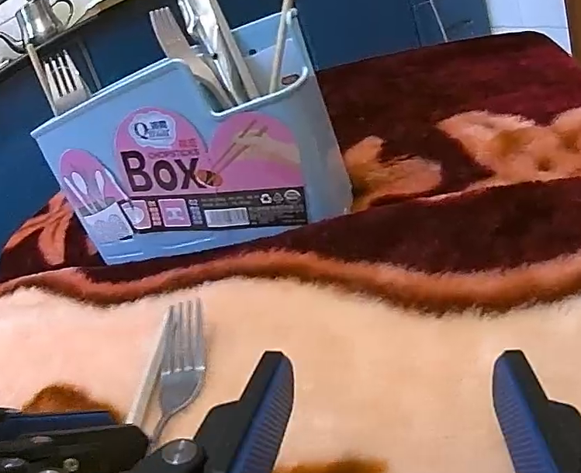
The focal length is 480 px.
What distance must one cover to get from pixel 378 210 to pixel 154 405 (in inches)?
5.77

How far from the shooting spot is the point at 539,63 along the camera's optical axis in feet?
1.138

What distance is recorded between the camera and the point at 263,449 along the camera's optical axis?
9.5 cm

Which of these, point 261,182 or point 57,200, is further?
point 57,200

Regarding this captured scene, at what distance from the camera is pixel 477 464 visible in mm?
119

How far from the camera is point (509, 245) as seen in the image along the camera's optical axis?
0.186 meters

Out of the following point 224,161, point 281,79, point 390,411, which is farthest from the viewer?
point 281,79

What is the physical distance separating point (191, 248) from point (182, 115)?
0.086 meters

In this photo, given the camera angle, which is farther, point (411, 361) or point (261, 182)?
point (261, 182)

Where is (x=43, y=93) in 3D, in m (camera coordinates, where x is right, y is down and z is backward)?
(-0.442, -0.241, -0.725)

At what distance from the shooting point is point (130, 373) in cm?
21.7

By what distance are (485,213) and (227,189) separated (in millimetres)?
138

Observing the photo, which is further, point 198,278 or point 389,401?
point 198,278

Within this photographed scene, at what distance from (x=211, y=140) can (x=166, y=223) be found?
0.215 feet

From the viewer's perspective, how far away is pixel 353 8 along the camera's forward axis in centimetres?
106.4

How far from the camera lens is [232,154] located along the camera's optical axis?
25.1 centimetres

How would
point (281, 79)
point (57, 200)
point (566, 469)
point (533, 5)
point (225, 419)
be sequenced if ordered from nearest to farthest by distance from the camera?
point (566, 469) < point (225, 419) < point (281, 79) < point (57, 200) < point (533, 5)

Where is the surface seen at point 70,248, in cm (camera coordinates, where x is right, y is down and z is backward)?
(-20.3, 1.0, -40.3)

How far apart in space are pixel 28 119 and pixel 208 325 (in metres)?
0.697

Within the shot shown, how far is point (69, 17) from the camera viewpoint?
1074 millimetres

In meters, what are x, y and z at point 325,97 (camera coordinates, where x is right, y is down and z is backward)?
(0.030, -0.132, -0.441)

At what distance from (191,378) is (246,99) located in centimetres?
16.5

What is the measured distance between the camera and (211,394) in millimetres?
186
